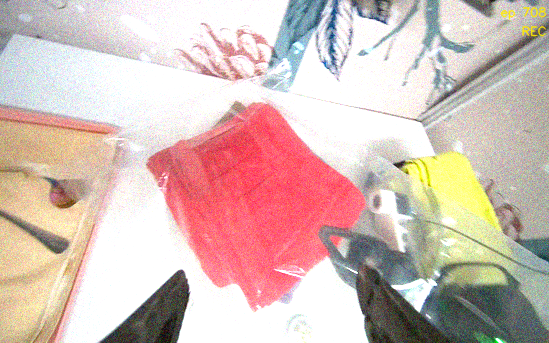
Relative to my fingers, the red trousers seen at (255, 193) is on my left.
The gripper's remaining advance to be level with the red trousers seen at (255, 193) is 164mm.
